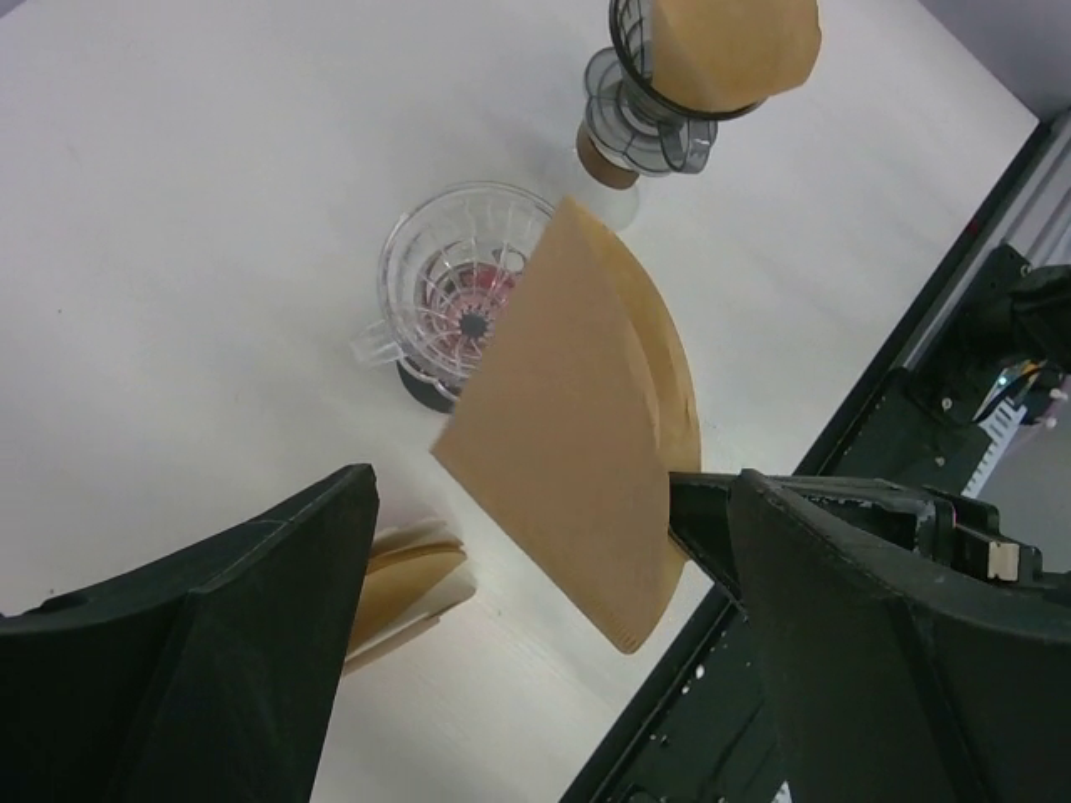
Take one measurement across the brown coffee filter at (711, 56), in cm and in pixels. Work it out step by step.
True span ≈ 8.3 cm
Edges: (653, 56), (817, 56)
Apparent span = 817 - 653 = 164 px
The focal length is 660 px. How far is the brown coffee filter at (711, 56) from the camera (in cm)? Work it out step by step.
Distance = focal length * true span / apparent span = 660 * 8.3 / 164 = 33.4 cm
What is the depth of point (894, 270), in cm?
61.7
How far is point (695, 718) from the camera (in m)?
0.518
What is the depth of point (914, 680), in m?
0.071
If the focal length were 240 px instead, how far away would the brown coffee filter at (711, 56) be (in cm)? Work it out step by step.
Distance = focal length * true span / apparent span = 240 * 8.3 / 164 = 12.1 cm
